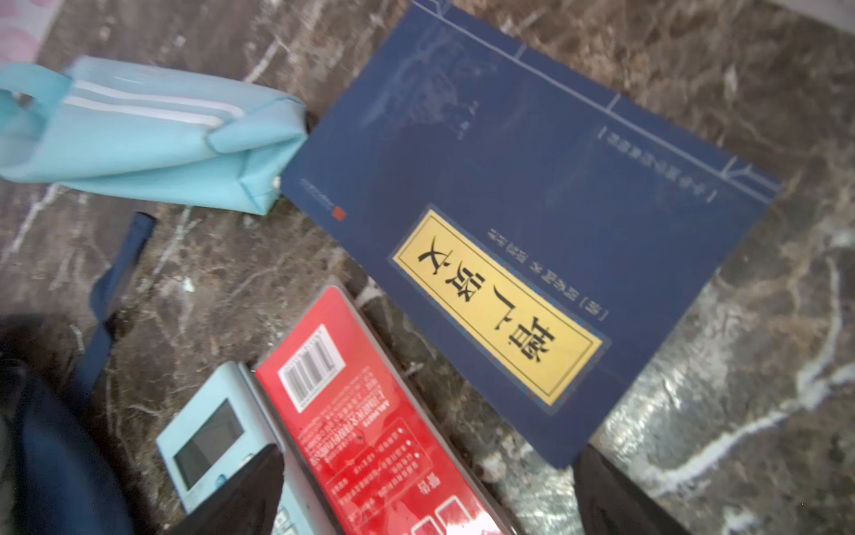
the yellow label real width (cm):
3
sensor-to-navy book distance (cm):
14
depth of the barcode (cm):
17
length (the yellow label) (cm):
9
the red packet or the yellow label farther away:
red packet
